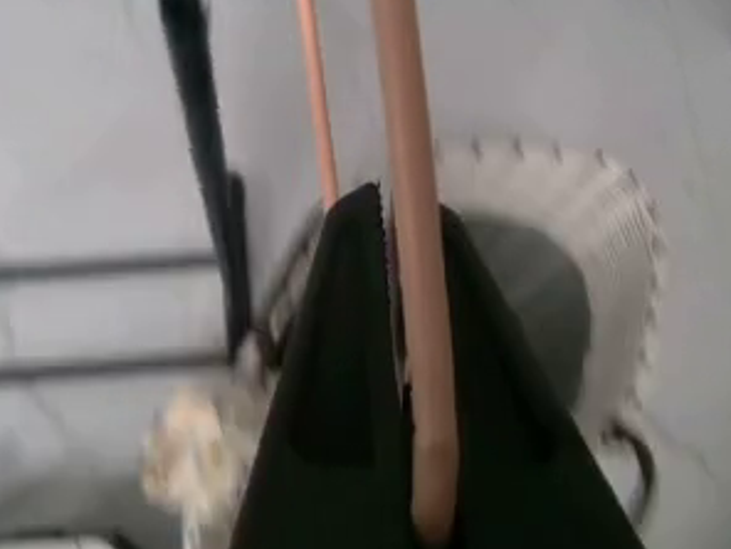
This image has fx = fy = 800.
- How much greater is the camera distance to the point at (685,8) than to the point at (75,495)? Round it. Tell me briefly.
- The point at (685,8) is farther by 0.3 m.
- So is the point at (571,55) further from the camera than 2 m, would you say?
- No
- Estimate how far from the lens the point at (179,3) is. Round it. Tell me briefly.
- Looks like 0.4 m.
